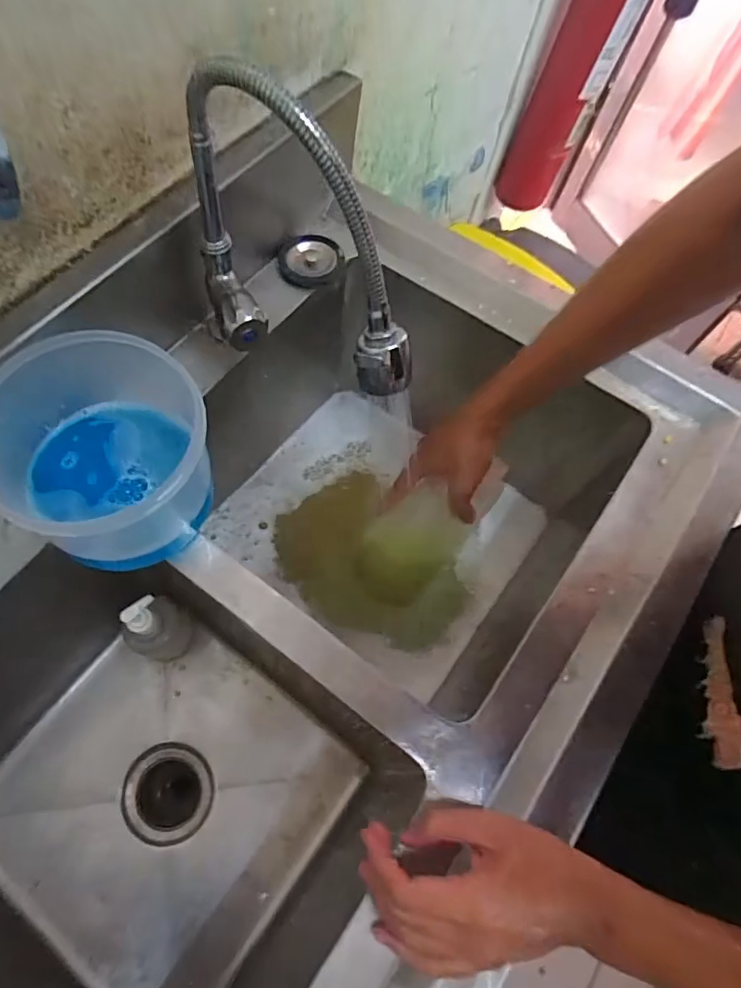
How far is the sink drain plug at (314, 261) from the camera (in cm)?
60.2
